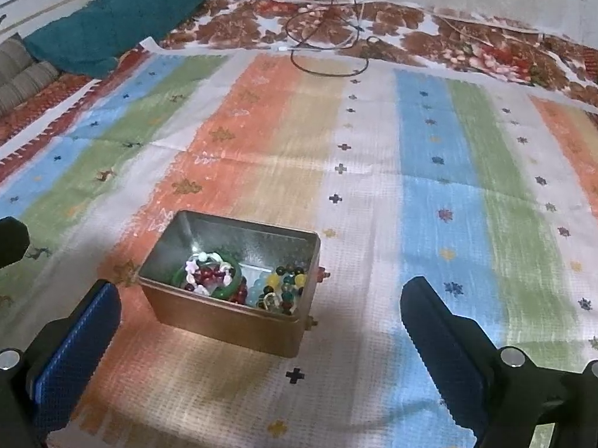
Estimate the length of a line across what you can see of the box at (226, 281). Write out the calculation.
True size ≈ 11.1 cm
Edge pixels: (213, 337), (241, 220)
Size in the image = √((241 - 213)² + (337 - 220)²) = 120 px
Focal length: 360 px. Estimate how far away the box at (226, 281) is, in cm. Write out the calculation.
Depth = focal length · true size / size in the image = 360 · 11.1 / 120 = 33.3 cm
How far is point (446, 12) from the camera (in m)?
0.91
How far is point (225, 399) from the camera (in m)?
0.25
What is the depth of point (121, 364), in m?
0.28
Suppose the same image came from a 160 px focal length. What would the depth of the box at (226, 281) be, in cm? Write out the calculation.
Depth = focal length · true size / size in the image = 160 · 11.1 / 120 = 14.8 cm
